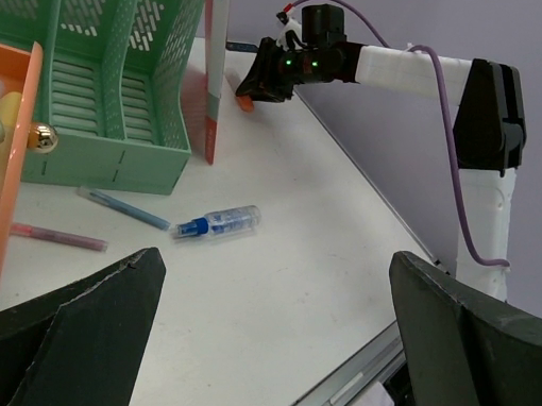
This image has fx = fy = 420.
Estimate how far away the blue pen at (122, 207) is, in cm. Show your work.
Actual span ≈ 12.0 cm
Opposite edges: (79, 189), (169, 227)
Span in the image = √((169 - 79)² + (227 - 189)²) = 98 px
Distance = focal length × actual span / span in the image = 420 × 12.0 / 98 = 51.4 cm
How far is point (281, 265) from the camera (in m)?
0.624
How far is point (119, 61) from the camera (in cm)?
55.4
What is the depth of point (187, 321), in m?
0.495
